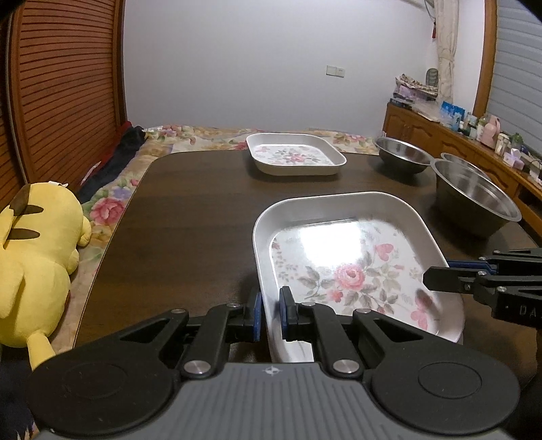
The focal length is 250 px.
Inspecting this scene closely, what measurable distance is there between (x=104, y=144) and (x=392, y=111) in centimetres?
231.4

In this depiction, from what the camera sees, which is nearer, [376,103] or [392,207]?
[392,207]

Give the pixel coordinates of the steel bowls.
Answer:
(474, 196)

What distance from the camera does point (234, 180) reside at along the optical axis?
0.33 meters

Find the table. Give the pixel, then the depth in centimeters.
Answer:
(190, 216), 26.1 centimeters

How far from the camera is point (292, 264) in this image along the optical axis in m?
0.18

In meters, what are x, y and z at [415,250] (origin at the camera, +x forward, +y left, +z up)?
(0.198, -0.126, -0.015)

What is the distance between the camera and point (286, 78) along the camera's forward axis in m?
1.83

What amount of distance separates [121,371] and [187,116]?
2253mm

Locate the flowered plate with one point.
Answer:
(342,264)

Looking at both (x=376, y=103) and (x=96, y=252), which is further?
(x=376, y=103)

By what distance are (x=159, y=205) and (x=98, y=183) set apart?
2.110 feet

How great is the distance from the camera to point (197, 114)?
192.3 centimetres

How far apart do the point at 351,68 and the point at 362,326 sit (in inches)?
94.33

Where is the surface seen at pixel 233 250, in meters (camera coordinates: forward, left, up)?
(0.226, 0.036, -0.015)

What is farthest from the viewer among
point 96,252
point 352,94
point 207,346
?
point 352,94

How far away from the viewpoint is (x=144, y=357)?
0.188 ft

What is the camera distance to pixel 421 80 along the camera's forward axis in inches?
73.51

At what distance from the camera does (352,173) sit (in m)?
0.38

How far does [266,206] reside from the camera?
28.7 centimetres
